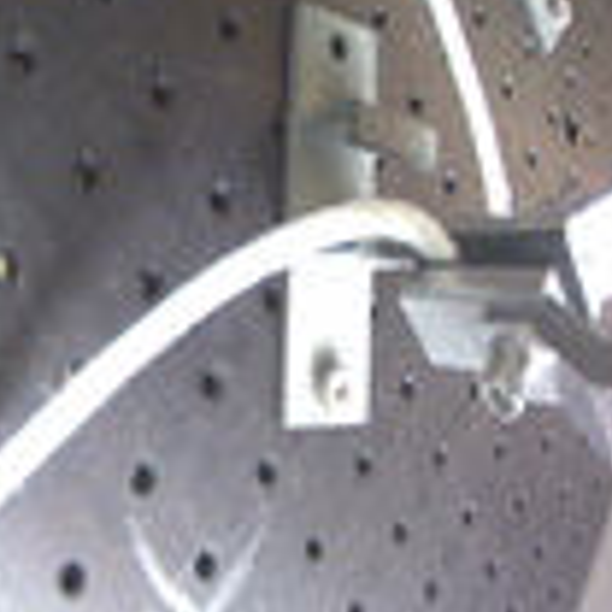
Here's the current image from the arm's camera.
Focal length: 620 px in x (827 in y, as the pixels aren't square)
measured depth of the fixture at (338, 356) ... 17.1 cm
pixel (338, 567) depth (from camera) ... 17.6 cm
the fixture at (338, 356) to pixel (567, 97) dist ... 16.2 cm
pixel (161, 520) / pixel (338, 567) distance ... 5.8 cm
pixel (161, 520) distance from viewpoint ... 14.3 cm
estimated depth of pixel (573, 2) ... 26.6 cm
